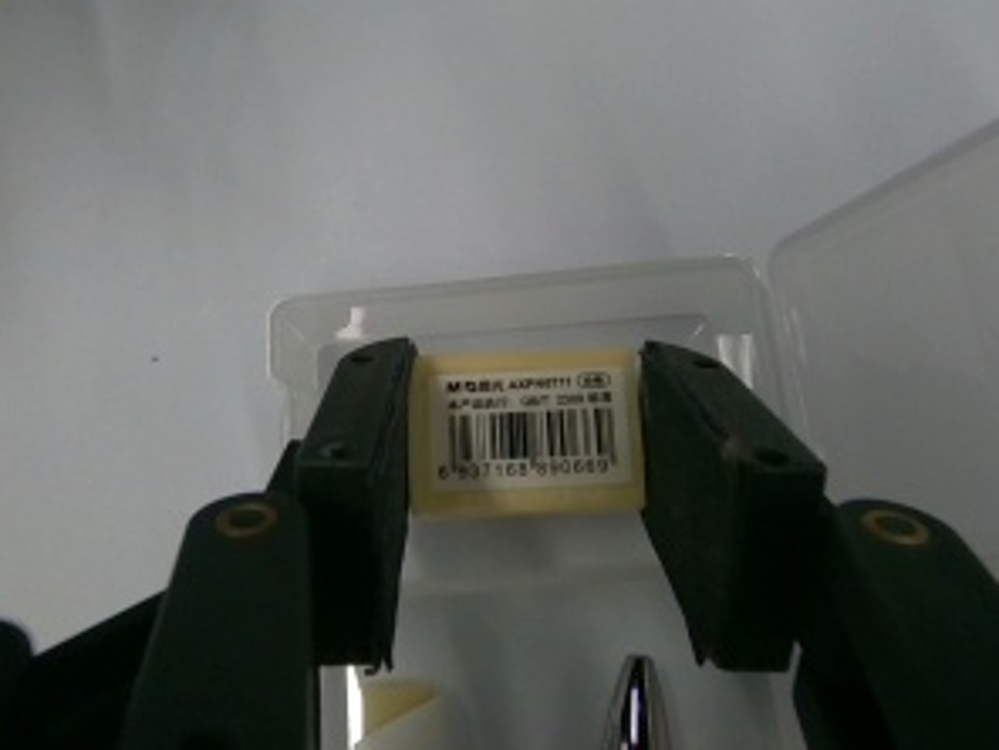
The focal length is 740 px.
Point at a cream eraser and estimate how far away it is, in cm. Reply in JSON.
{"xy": [531, 396], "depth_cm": 8.8}
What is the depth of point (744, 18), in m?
0.141
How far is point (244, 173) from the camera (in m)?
0.141
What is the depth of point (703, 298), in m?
0.126
